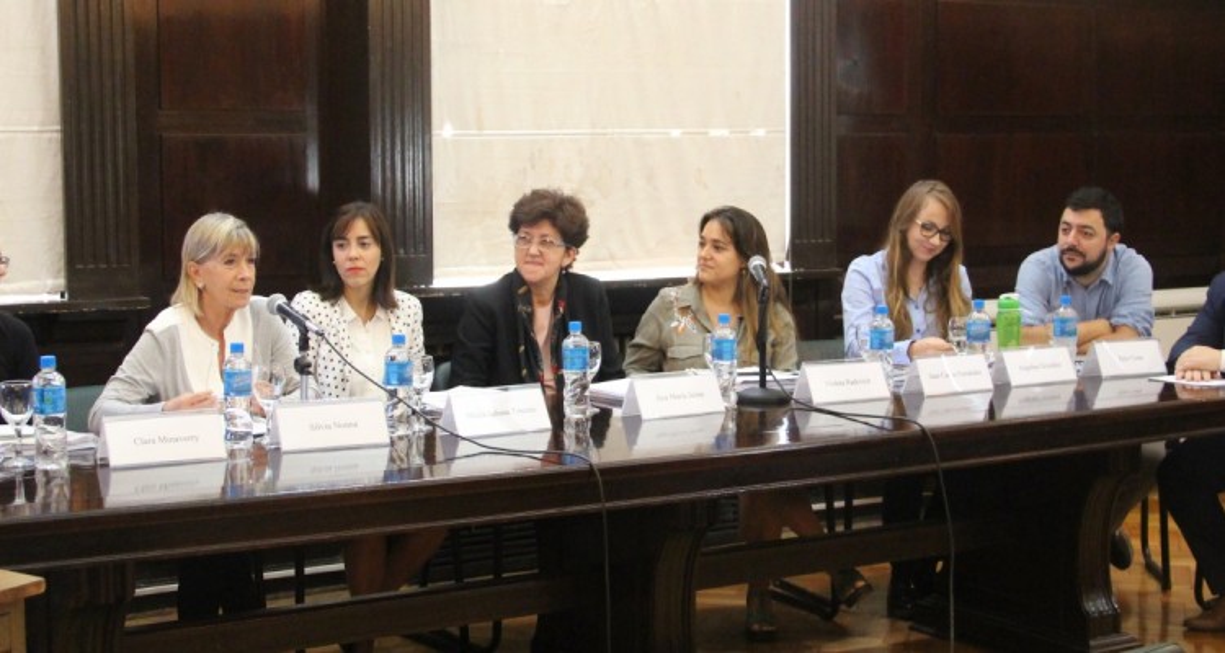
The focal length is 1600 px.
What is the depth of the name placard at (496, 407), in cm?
320.1
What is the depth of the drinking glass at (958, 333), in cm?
431.6
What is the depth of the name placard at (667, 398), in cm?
343.9
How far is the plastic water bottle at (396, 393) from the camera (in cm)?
330.1
